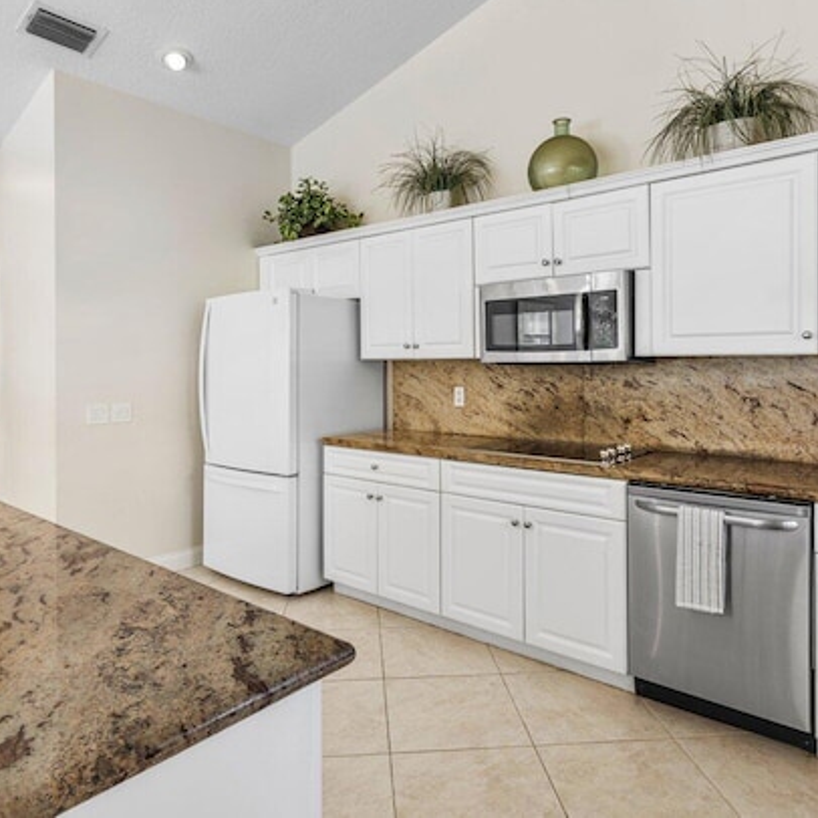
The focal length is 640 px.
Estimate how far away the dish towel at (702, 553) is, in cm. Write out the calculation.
Opposite edges: (704, 507), (702, 612)
Physical size ≈ 36.8 cm
Size in pixels = sqrt((704 - 702)^2 + (612 - 507)^2) = 105 px
Distance = focal length * physical size / size in pixels = 640 * 36.8 / 105 = 224.3 cm
